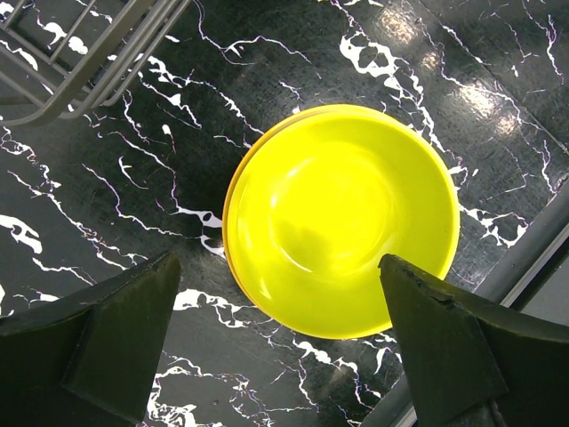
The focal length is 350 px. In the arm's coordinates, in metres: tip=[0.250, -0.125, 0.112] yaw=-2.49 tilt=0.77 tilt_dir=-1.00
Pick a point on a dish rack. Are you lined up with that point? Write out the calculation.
Dish rack: pixel (62, 89)
Where the gripper would land, going straight down: (275, 241)
Gap right in the image ≈ -0.079 m
Gap up in the image ≈ 0.066 m
Image right, in the arm's axes = (cos(yaw), sin(yaw)) = (cos(-2.49), sin(-2.49)) = (-0.795, -0.606)
Image up, in the arm's axes = (-sin(yaw), cos(yaw)) = (0.606, -0.795)
Move = gap right × image right + gap up × image up = -0.079 × (-0.795, -0.606) + 0.066 × (0.606, -0.795) = (0.103, -0.005) m
New position = tip + move = (0.250, -0.125) + (0.103, -0.005) = (0.353, -0.130) m
Distance to move = √(0.103² + (-0.005)²) = 0.103 m
Lined up (within 0.02 m)? 0.103 ≥ 0.02, so no
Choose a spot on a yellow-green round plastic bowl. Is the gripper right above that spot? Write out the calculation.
Yellow-green round plastic bowl: pixel (340, 187)
Where the gripper would land, going straight down: (275, 241)
Gap right in the image ≈ 0.039 m
Gap up in the image ≈ 0.030 m
Image right, in the arm's axes = (cos(yaw), sin(yaw)) = (cos(-2.49), sin(-2.49)) = (-0.795, -0.606)
Image up, in the arm's axes = (-sin(yaw), cos(yaw)) = (0.606, -0.795)
Move = gap right × image right + gap up × image up = 0.039 × (-0.795, -0.606) + 0.030 × (0.606, -0.795) = (-0.013, -0.047) m
New position = tip + move = (0.250, -0.125) + (-0.013, -0.047) = (0.237, -0.172) m
Distance to move = √((-0.013)² + (-0.047)²) = 0.049 m
Lined up (within 0.02 m)? 0.049 ≥ 0.02, so no
